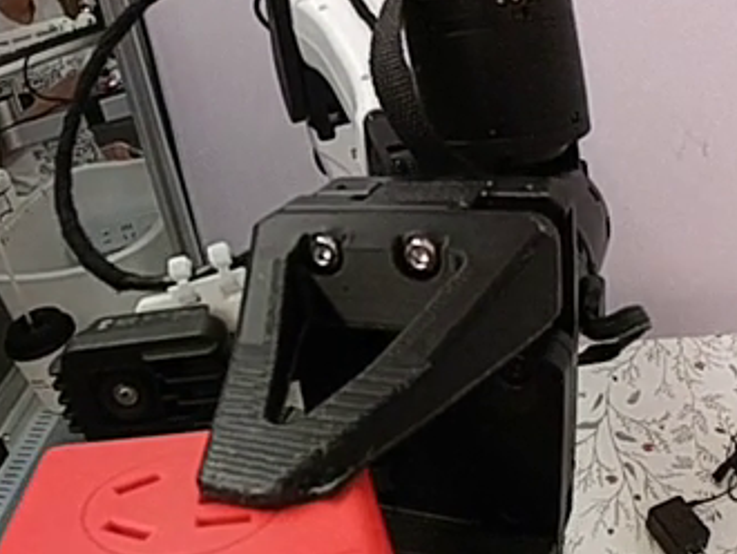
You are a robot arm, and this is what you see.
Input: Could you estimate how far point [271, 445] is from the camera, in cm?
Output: Around 11 cm
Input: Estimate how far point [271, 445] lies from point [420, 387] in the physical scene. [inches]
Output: Around 1 in
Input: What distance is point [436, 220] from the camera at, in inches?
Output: Around 6 in
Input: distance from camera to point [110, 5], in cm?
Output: Around 71 cm
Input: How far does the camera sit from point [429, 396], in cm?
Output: Around 13 cm
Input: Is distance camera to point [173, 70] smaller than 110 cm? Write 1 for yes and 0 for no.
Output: 1
